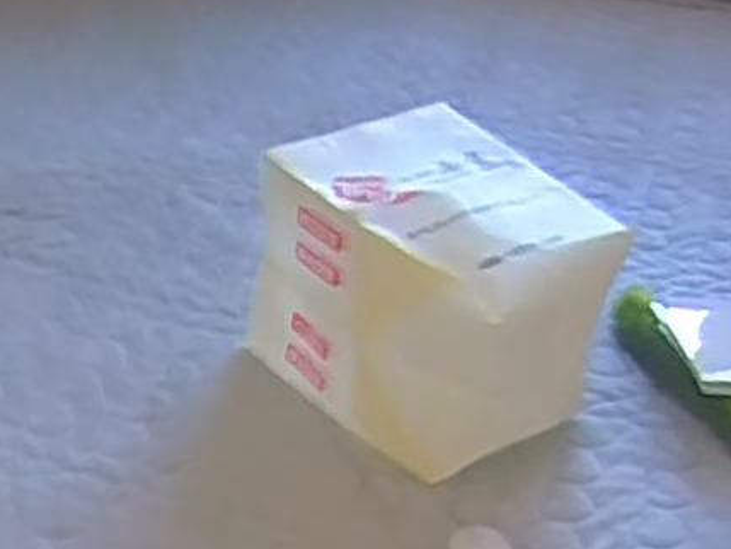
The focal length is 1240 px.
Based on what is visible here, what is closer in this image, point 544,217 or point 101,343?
point 544,217

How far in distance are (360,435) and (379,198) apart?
0.176m

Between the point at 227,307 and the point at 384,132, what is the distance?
215mm

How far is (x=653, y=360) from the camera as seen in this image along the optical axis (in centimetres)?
99.4

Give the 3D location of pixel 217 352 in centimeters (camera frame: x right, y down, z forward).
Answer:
(-12.2, 6.4, 101.9)

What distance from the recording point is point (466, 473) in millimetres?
882

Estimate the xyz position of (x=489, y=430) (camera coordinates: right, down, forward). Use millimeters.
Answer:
(88, 110, 872)

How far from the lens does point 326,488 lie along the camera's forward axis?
2.841 ft

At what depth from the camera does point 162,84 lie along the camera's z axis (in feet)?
4.477

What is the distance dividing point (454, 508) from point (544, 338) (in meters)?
0.132

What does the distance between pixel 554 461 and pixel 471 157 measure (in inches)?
9.36

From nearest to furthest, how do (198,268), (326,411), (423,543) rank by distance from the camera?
(423,543) < (326,411) < (198,268)

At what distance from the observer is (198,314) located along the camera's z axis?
1.061 meters

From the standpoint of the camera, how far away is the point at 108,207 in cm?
119.2

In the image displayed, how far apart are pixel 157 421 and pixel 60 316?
179 millimetres

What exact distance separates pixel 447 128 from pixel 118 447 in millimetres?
360

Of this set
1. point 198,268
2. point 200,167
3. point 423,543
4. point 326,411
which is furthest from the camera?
point 200,167

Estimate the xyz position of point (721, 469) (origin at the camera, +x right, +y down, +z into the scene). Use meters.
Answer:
(0.263, 0.144, 0.914)

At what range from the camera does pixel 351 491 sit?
33.94 inches

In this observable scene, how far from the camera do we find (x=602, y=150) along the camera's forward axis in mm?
1352

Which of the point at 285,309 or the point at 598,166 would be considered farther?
the point at 598,166

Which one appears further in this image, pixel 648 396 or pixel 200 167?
pixel 200 167

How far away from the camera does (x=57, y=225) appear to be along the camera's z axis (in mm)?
1158
